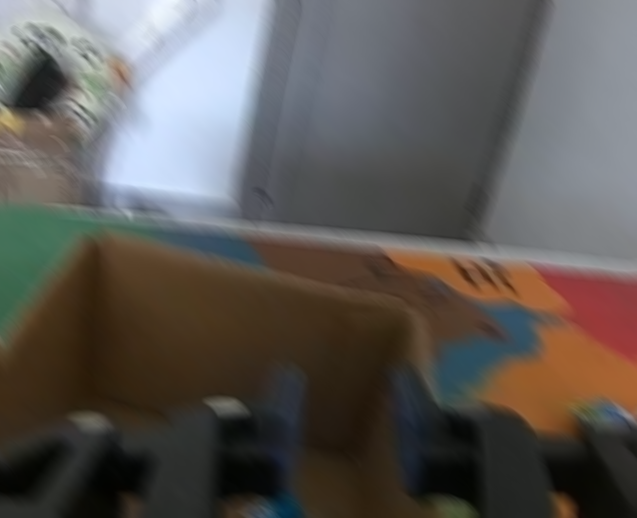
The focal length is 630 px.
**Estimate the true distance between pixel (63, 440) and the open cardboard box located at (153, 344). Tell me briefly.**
Roughly 0.21 metres in a straight line.

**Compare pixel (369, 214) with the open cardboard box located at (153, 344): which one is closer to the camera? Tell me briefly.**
Should be the open cardboard box located at (153, 344).

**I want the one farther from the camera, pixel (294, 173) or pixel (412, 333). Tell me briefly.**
I'd go with pixel (294, 173).

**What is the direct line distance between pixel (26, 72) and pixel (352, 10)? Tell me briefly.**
It's about 0.97 metres.

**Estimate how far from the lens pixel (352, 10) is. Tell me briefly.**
1.81 metres, roughly.

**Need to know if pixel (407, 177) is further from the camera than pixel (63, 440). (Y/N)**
Y

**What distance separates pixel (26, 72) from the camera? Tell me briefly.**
1.46 metres.

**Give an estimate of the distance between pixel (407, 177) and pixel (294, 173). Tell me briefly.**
My estimate is 0.39 metres.

